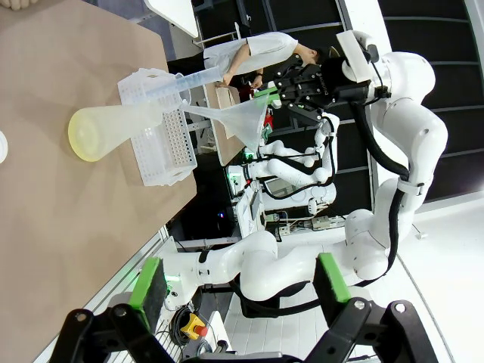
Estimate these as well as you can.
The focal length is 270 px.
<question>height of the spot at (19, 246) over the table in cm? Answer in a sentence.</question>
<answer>Its height is 0 cm.</answer>
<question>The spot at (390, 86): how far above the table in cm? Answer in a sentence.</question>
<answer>Its height is 56 cm.</answer>
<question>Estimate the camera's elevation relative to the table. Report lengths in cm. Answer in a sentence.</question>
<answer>It's 37 cm up.</answer>
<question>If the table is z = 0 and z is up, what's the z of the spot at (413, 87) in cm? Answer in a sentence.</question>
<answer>Its height is 62 cm.</answer>
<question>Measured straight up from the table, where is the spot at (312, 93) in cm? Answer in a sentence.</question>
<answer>It's 42 cm up.</answer>
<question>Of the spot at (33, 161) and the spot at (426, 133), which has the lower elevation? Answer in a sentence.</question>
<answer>It's the spot at (33, 161).</answer>
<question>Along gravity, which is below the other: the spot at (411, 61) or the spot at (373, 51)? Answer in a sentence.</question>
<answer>The spot at (373, 51) is lower.</answer>
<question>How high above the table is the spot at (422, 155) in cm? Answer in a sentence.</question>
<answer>It's 60 cm up.</answer>
